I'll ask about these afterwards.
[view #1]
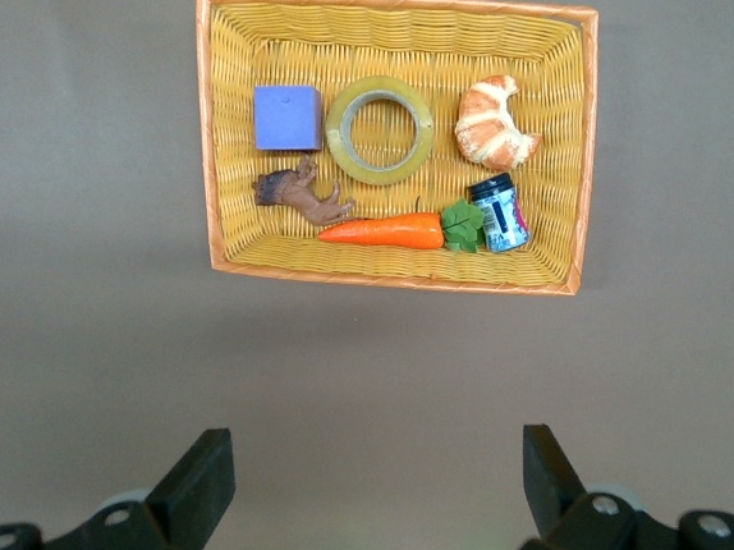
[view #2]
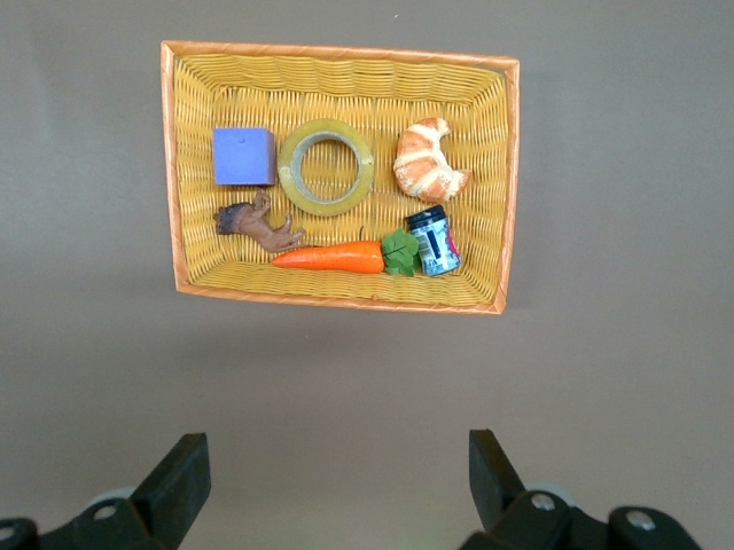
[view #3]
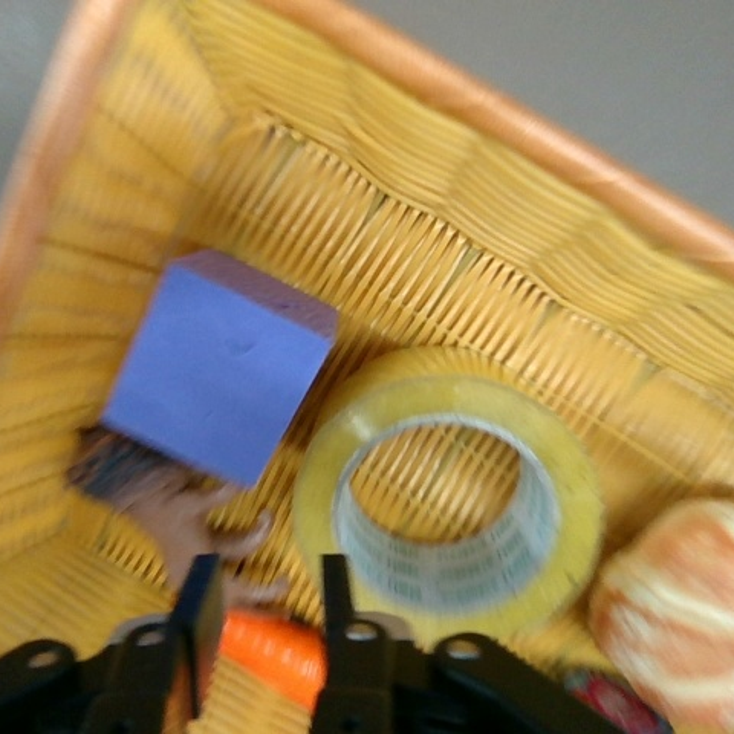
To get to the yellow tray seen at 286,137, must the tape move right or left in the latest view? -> left
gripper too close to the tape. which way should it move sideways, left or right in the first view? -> right
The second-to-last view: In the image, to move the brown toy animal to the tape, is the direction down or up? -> up
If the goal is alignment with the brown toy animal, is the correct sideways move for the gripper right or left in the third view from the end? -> left
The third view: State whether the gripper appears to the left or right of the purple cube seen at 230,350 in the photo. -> right
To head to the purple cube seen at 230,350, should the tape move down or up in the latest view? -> up
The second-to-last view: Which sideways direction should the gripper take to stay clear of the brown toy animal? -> right
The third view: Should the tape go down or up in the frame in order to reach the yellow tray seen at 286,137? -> up
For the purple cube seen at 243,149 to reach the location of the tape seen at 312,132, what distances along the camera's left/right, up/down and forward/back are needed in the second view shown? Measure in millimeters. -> right by 76, up by 22, forward by 8
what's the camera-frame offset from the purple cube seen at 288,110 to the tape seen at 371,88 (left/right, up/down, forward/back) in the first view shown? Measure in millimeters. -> right by 83, up by 24, forward by 7
